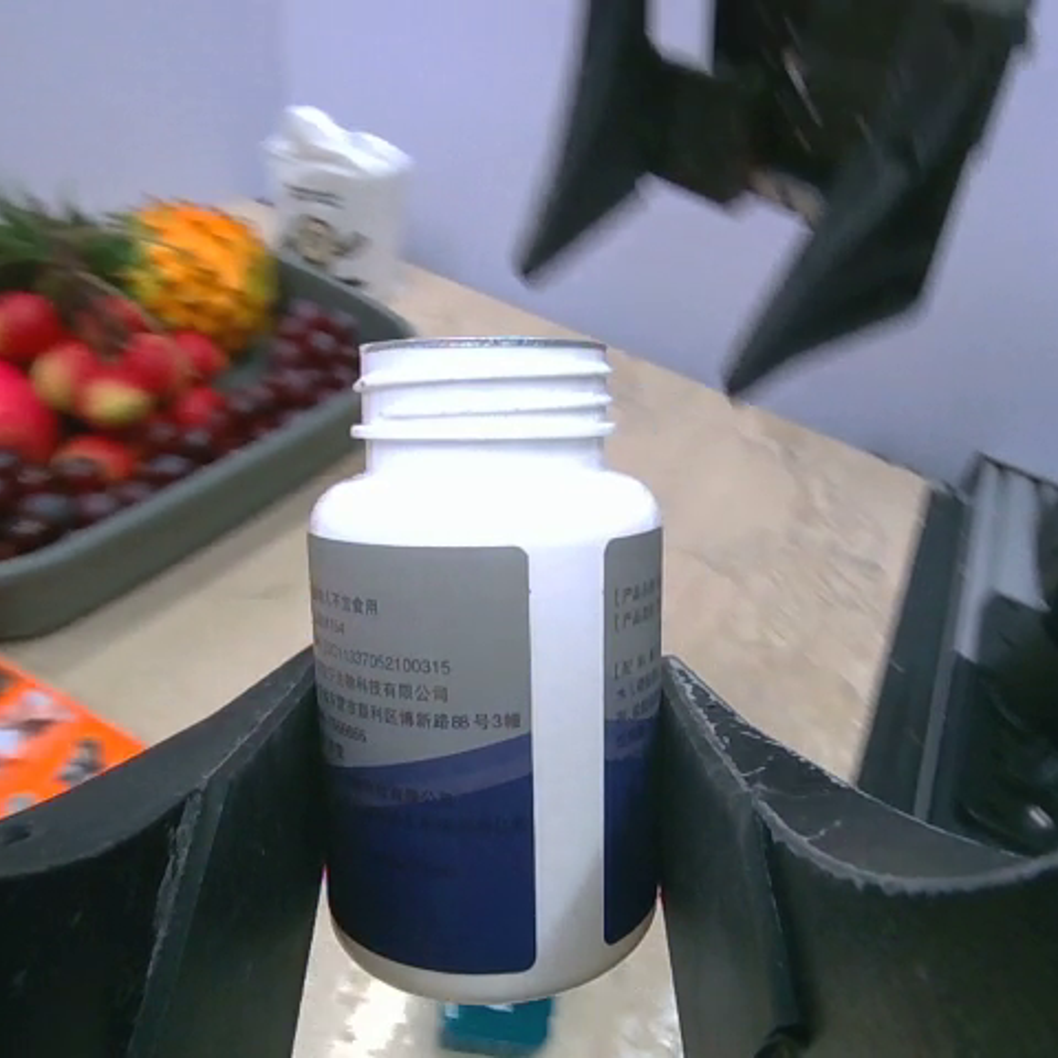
length estimate for the blue-labelled bottle at pixel (481, 662): 8.4 centimetres
the blue-labelled bottle at pixel (481, 662) width across: 4.6 centimetres
